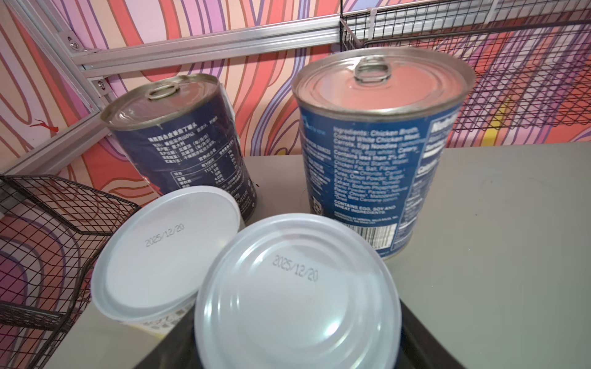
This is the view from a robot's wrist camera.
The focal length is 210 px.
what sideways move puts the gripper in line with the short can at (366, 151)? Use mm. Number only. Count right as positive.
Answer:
+31
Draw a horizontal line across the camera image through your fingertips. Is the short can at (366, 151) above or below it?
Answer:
above
